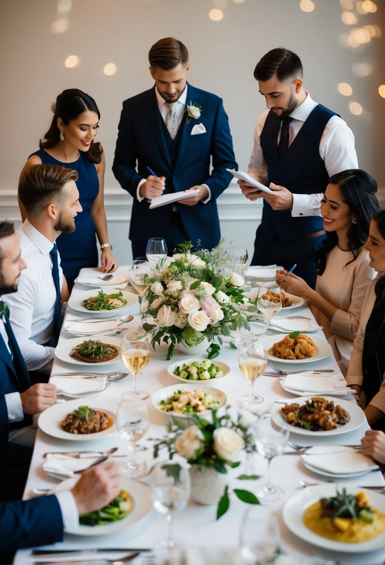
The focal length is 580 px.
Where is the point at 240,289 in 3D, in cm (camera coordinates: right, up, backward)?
(17, -3, -205)

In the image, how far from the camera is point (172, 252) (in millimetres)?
3746

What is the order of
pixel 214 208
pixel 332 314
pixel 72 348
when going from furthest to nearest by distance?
pixel 214 208
pixel 332 314
pixel 72 348

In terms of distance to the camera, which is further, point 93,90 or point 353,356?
point 93,90

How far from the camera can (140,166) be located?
3666 millimetres

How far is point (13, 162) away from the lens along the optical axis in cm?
433

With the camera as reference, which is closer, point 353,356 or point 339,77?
point 353,356

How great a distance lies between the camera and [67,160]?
10.9 ft

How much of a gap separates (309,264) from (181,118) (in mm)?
1163

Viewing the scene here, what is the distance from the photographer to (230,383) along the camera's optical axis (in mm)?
1821

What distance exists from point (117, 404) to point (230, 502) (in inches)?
19.9

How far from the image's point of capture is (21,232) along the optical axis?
8.02 ft

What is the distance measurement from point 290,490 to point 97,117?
8.20 feet

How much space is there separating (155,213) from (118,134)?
1.76ft

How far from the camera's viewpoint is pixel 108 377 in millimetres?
1831

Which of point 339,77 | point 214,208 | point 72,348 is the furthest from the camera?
point 339,77

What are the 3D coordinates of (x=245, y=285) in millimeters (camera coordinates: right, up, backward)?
(244, -12, -2672)

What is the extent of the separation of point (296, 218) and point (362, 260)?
2.39ft

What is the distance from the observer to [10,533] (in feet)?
3.76

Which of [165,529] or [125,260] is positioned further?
[125,260]

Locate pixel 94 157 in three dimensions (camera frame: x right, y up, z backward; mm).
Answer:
(-582, 737, -3432)

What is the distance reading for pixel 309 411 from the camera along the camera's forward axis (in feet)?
5.13

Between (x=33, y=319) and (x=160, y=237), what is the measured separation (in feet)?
4.39
